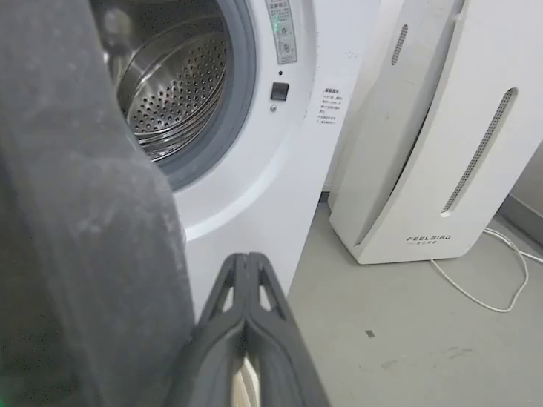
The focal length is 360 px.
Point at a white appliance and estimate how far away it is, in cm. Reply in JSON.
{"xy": [490, 42], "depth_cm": 63.9}
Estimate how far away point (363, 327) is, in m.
0.823
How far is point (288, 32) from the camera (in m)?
0.422
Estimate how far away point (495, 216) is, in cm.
137.1
